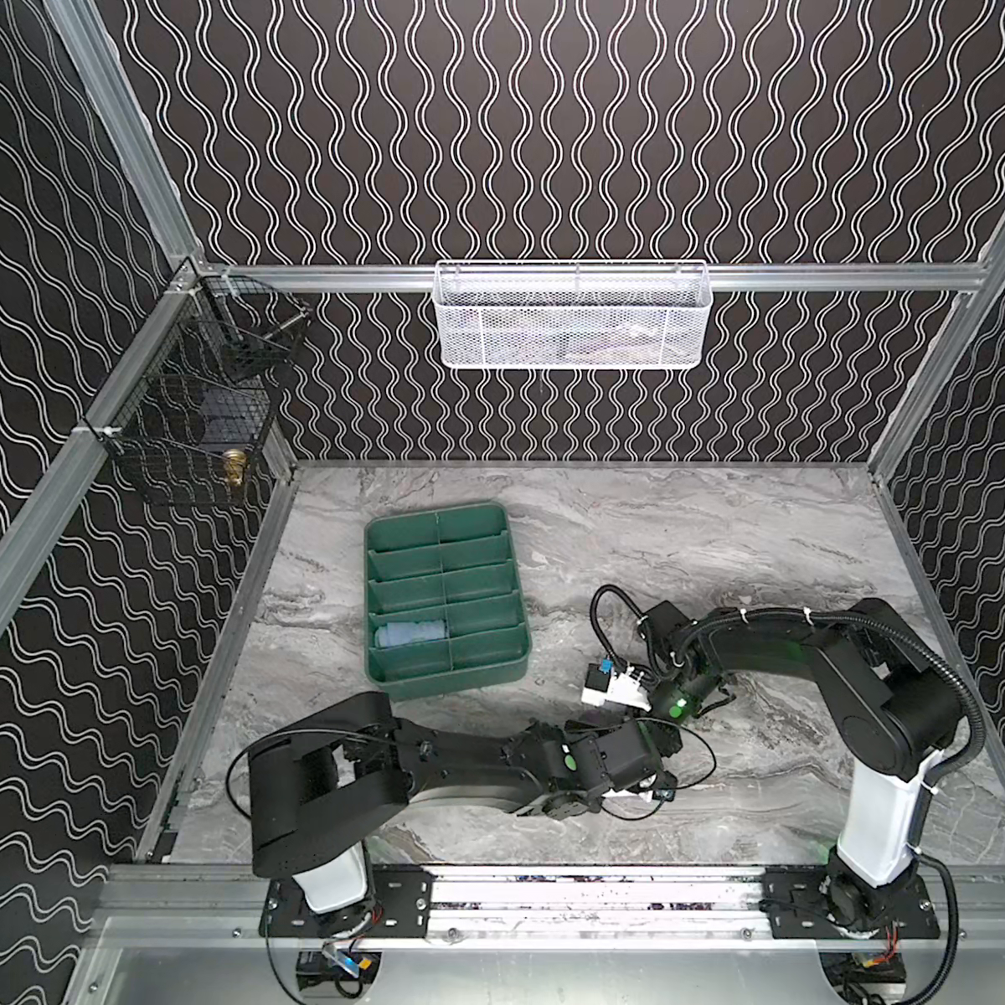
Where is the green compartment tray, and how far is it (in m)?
(456, 564), 1.024 m
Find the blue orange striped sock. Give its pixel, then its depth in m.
(404, 631), 0.947 m
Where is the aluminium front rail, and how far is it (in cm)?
(515, 910), 76.7 cm
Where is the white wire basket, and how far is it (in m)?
(585, 316), 1.040 m
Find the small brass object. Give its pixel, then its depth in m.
(233, 460), 0.831 m
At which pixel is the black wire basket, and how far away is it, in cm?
(198, 411), 93.9 cm
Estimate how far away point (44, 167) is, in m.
0.671
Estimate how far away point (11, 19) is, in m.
0.636
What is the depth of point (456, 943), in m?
0.739
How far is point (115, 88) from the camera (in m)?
0.749
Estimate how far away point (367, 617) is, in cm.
93.1
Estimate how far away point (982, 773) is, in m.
0.867
